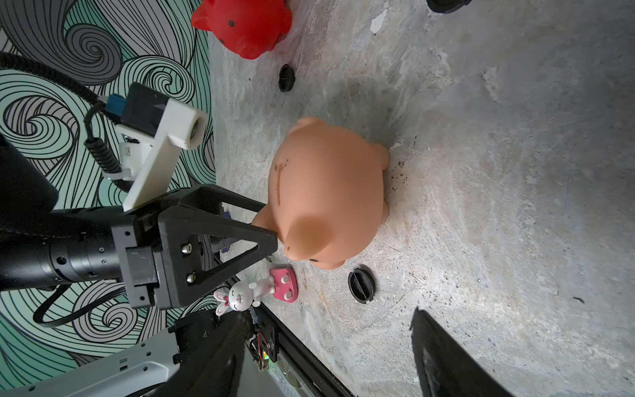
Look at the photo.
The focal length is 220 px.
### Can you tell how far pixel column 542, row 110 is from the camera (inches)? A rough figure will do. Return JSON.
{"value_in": 5}

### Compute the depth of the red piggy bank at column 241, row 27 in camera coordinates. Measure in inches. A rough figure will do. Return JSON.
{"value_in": 11}

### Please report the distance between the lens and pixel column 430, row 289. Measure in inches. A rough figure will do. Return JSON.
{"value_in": 8}

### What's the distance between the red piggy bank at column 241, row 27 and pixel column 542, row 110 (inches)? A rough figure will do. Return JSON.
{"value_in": 12}

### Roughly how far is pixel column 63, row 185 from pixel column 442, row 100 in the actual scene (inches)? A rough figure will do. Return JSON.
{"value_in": 30}

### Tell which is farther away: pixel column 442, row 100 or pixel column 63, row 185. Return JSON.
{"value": "pixel column 63, row 185"}

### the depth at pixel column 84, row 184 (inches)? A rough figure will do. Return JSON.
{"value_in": 21}

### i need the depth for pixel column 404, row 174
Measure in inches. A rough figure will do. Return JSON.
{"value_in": 8}

